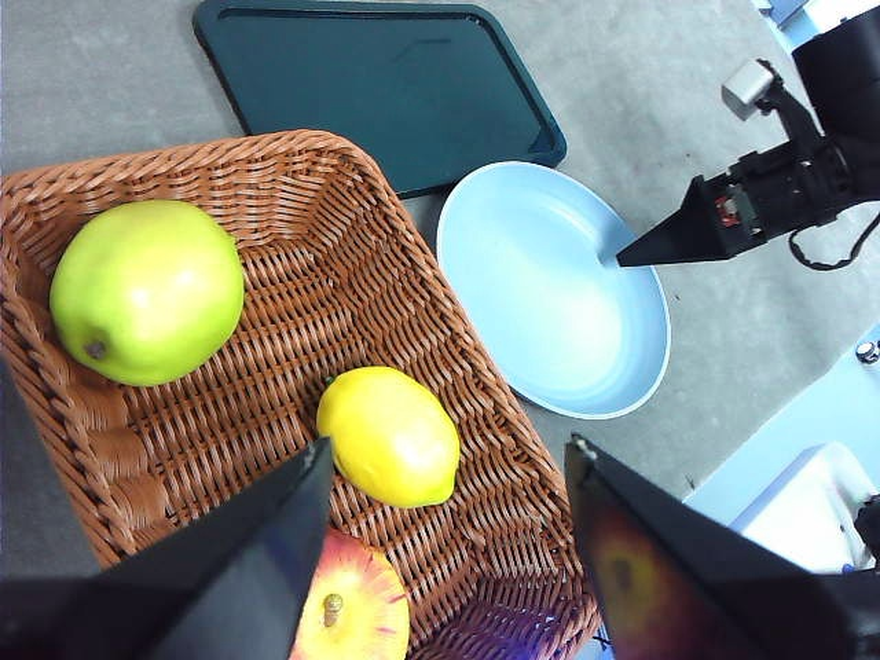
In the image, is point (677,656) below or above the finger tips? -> below
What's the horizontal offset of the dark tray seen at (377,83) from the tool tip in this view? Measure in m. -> 0.054 m to the left
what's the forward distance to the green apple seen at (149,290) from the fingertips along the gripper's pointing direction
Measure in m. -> 0.121 m
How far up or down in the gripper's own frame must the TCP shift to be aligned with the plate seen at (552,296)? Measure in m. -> 0.067 m down
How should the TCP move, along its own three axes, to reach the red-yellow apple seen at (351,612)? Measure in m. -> 0.037 m to the left, then 0.110 m down, then 0.069 m forward
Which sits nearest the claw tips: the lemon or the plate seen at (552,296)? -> the lemon
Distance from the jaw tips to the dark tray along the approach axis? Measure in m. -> 0.385 m
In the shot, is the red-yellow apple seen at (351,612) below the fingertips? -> yes
